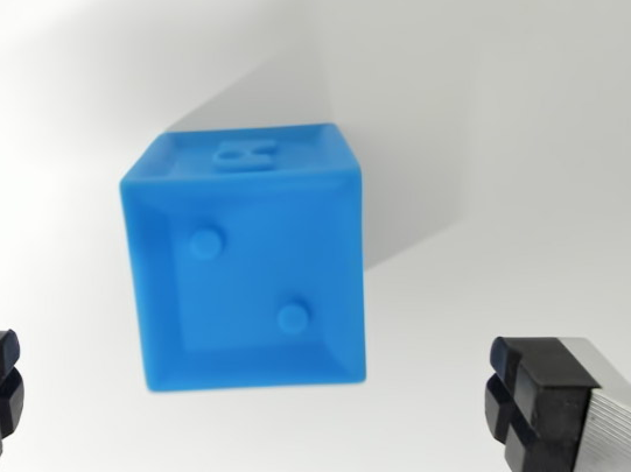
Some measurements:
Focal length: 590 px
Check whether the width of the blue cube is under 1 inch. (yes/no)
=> no
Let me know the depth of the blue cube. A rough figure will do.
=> 5 inches
